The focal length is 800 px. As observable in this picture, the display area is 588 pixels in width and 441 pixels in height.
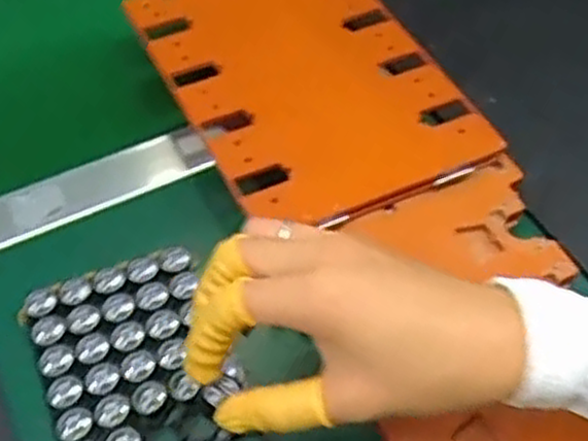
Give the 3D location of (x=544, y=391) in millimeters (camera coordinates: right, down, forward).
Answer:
(94, 64, 298)

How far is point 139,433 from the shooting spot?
0.40 m

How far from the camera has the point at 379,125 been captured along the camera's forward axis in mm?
496

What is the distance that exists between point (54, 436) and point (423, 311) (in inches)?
8.22

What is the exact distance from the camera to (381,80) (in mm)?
516

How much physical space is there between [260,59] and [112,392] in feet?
0.77

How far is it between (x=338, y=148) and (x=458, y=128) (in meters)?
0.07

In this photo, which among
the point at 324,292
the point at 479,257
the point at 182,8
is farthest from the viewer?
the point at 182,8

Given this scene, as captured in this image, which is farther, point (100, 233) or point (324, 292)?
point (100, 233)

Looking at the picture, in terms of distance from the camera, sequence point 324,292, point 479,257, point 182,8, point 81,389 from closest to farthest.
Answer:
point 324,292, point 81,389, point 479,257, point 182,8

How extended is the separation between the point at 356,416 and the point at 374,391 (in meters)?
0.01

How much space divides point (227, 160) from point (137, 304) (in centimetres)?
10.0

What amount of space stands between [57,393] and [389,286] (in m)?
0.20

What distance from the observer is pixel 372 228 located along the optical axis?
17.94 inches

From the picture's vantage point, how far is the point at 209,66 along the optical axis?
524 mm

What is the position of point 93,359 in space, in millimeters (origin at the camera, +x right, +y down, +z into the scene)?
(-107, 74, 424)

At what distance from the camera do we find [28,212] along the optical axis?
0.50 metres

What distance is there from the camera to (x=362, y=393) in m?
0.31

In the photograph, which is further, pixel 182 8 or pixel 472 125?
pixel 182 8

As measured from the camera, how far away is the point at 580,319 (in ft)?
1.04

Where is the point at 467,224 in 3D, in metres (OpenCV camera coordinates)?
(0.100, 0.002, 0.463)

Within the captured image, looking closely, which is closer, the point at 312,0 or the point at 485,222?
the point at 485,222

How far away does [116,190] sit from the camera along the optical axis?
1.676 feet
